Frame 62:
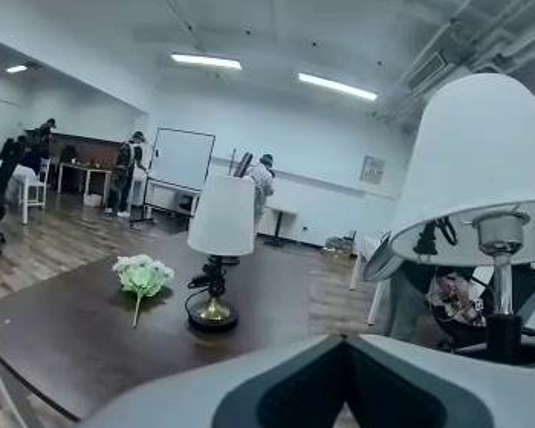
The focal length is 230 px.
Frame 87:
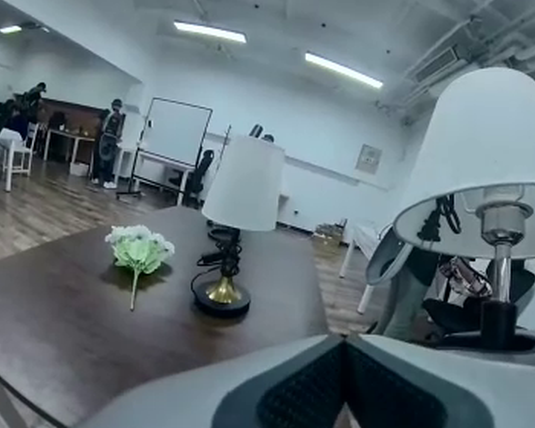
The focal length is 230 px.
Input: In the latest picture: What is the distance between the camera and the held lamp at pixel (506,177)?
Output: 8 cm.
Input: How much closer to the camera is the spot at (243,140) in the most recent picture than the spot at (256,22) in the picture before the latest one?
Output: 228 cm.
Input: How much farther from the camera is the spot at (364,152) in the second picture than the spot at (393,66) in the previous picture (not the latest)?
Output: 126 cm.
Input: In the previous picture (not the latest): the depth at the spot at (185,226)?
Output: 419 cm.
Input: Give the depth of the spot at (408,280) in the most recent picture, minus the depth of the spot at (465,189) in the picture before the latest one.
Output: 96 cm.
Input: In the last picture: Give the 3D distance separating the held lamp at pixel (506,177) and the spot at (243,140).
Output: 41 cm.
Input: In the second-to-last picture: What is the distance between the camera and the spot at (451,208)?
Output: 11 cm.
